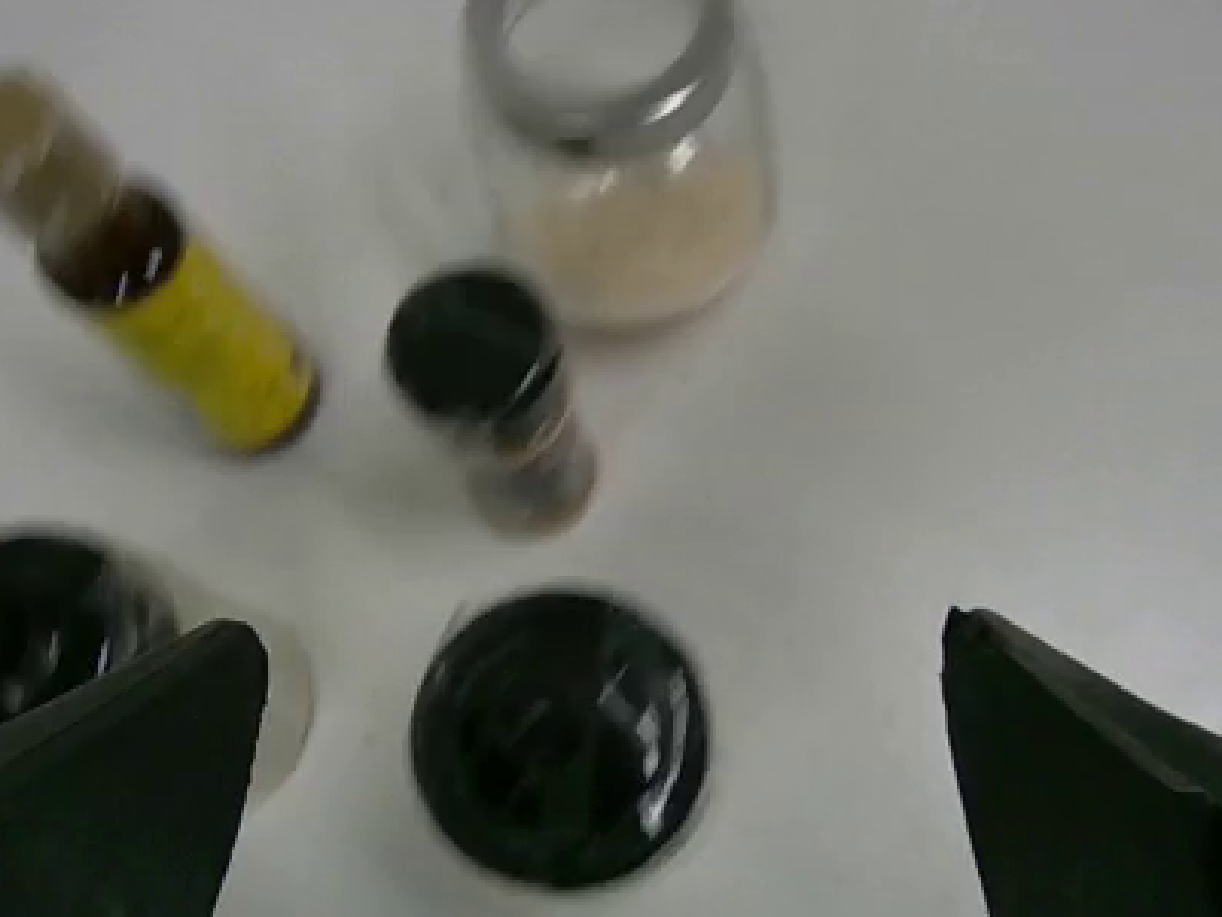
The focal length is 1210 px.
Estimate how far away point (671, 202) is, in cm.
32.5
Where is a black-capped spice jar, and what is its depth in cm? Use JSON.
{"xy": [470, 339], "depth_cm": 27.2}
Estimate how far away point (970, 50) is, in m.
0.409
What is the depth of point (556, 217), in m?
0.335
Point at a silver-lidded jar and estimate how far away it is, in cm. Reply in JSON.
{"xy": [614, 68], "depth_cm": 29.9}
